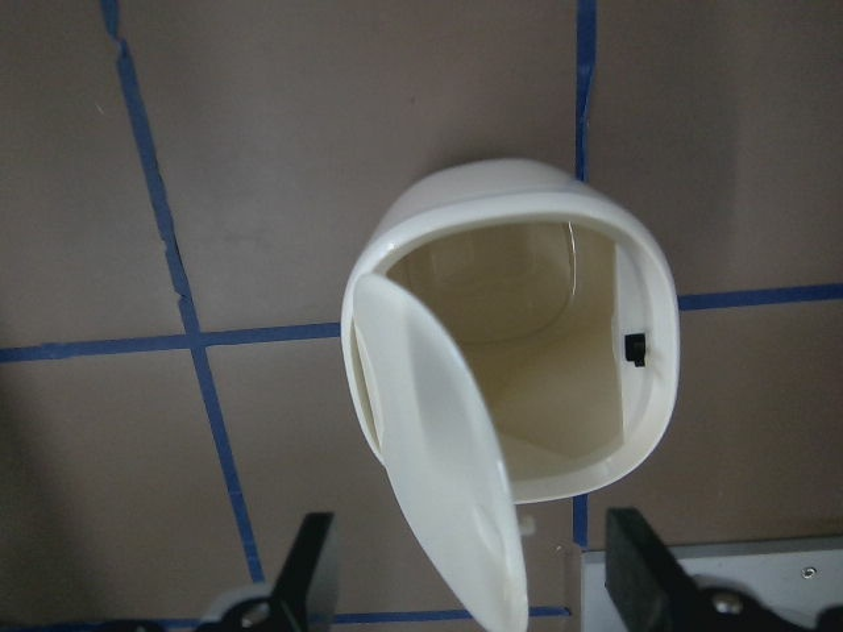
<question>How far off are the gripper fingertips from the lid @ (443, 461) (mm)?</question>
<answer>45 mm.</answer>
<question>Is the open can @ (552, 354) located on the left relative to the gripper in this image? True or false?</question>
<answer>False.</answer>
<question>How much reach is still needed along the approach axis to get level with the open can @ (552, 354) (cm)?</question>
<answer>19.0 cm.</answer>
